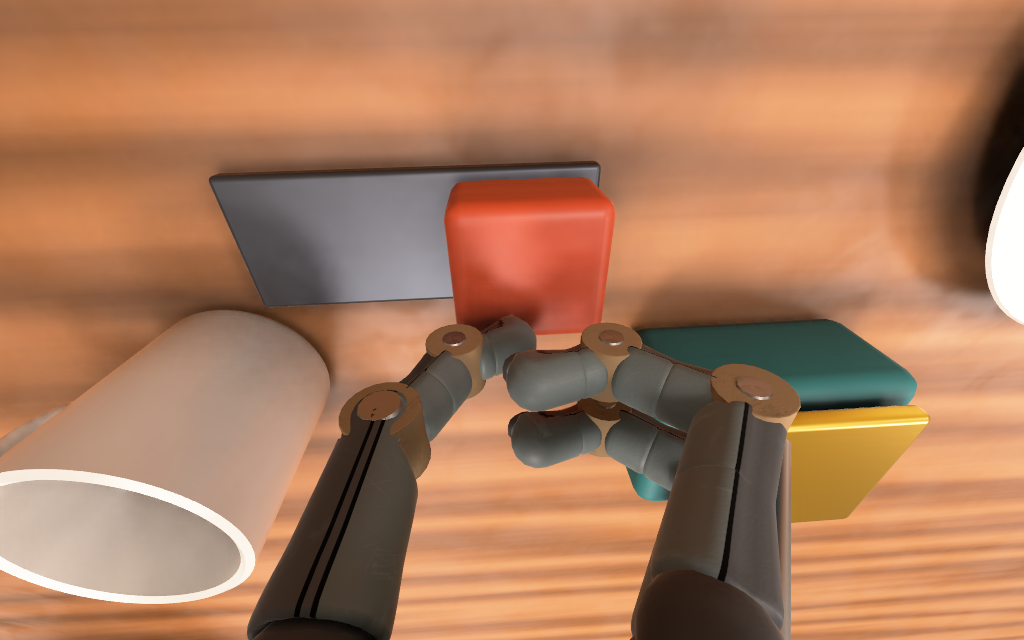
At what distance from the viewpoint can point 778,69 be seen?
0.396 ft

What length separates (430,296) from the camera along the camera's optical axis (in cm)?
15.0

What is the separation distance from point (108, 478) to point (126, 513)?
69 mm

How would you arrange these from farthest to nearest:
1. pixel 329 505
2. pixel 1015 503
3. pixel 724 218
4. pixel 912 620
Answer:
pixel 912 620, pixel 1015 503, pixel 724 218, pixel 329 505

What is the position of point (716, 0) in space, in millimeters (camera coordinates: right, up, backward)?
(60, 93, -110)

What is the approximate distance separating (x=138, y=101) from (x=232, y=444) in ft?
0.355

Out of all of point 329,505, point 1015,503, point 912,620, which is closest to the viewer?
point 329,505

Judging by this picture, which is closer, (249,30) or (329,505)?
(329,505)

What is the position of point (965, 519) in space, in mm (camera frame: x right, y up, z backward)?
(358, -157, -297)

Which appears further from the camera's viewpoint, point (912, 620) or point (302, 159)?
point (912, 620)

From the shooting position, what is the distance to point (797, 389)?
0.137 meters

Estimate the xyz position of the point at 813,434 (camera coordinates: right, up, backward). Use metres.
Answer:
(0.103, -0.039, -0.128)

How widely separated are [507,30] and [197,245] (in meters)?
0.132

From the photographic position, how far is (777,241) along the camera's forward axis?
15.4cm

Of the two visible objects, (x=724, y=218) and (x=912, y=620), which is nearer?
(x=724, y=218)

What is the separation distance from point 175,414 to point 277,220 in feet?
0.220

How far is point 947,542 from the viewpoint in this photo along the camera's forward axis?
318 millimetres

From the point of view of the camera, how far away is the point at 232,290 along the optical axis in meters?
0.151

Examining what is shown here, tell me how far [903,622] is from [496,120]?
67.3 cm

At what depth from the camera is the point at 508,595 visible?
32.1 cm

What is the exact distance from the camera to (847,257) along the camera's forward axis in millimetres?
160

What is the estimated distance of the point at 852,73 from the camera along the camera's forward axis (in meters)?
0.123

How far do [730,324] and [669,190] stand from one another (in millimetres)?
71
